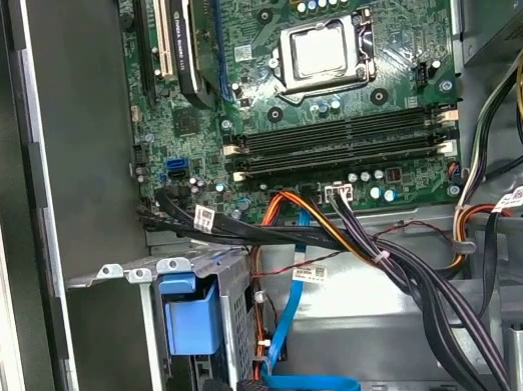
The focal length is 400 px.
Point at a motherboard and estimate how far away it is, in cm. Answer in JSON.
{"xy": [316, 99], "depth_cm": 29.8}
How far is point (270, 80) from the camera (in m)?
0.31
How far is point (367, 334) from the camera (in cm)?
32.2
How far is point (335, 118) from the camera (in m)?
0.30
